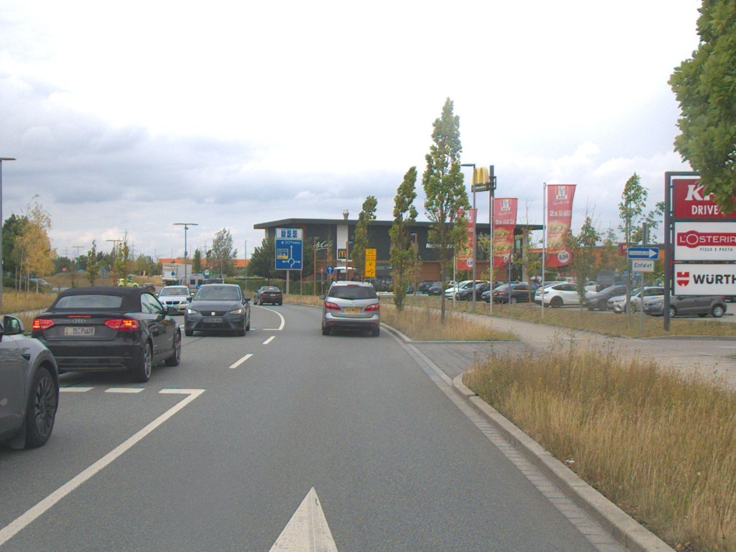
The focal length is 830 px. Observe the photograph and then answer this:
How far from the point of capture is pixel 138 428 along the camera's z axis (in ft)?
28.1

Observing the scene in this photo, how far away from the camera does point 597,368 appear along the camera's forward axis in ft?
39.5

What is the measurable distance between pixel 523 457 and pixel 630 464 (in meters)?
1.36

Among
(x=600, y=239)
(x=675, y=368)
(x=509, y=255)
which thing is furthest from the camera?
(x=509, y=255)

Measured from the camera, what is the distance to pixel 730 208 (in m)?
6.25

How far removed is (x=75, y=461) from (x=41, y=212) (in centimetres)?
6214

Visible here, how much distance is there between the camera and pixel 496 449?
320 inches

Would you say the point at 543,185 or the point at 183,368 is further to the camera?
the point at 543,185

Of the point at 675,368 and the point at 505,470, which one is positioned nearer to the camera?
the point at 505,470

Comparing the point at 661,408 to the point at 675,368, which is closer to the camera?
the point at 661,408

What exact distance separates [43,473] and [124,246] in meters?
60.3

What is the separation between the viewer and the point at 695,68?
21.5 feet

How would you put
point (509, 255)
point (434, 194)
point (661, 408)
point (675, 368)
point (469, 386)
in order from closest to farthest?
point (661, 408), point (675, 368), point (469, 386), point (434, 194), point (509, 255)

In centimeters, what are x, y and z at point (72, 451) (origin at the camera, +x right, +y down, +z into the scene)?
(-266, 150, 738)

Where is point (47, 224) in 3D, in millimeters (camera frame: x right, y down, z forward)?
(-25527, -3935, 65146)

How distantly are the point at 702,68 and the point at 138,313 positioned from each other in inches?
344

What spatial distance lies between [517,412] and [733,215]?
3.78 m

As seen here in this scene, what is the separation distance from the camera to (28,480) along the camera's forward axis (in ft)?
20.6

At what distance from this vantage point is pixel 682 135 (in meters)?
6.53

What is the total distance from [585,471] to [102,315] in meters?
7.75

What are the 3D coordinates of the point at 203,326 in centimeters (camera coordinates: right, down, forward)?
(-462, 136, 2322)

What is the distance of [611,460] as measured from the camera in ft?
21.0

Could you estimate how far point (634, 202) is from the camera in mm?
33380
